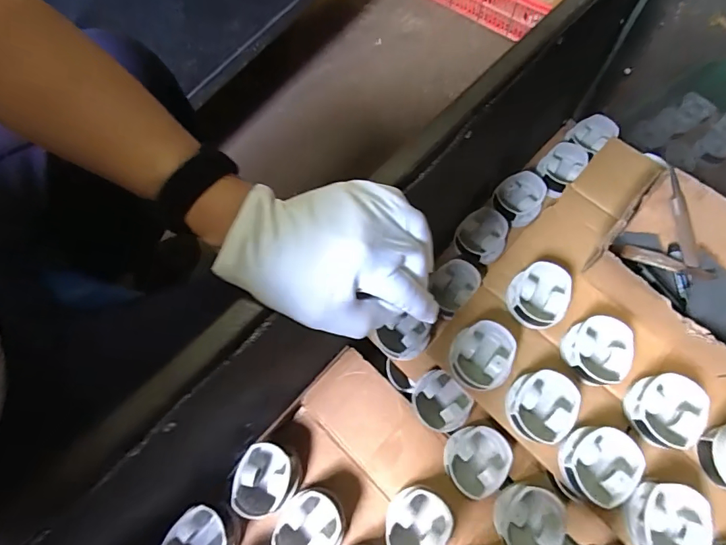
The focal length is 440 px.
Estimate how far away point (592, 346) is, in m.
0.51
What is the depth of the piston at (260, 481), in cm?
53.9
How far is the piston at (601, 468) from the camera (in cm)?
49.9
